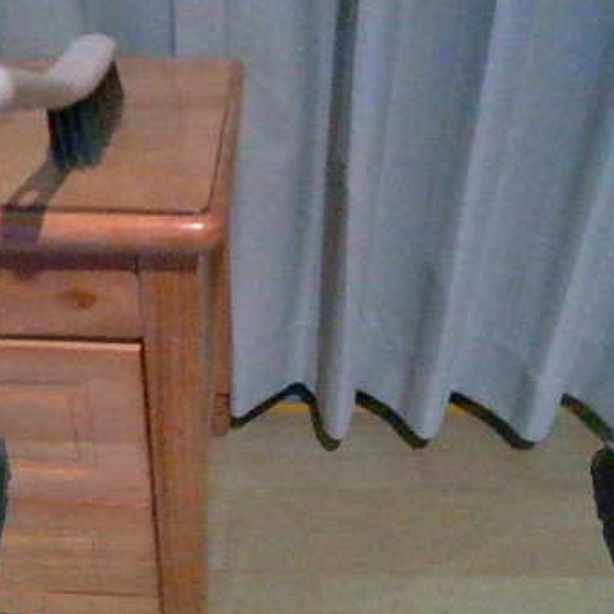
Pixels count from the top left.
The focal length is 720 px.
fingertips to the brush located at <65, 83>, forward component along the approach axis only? 36.8 centimetres.
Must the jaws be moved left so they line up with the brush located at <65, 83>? Yes.
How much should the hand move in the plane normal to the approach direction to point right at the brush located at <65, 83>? Left: 11.2 centimetres and down: 3.5 centimetres.
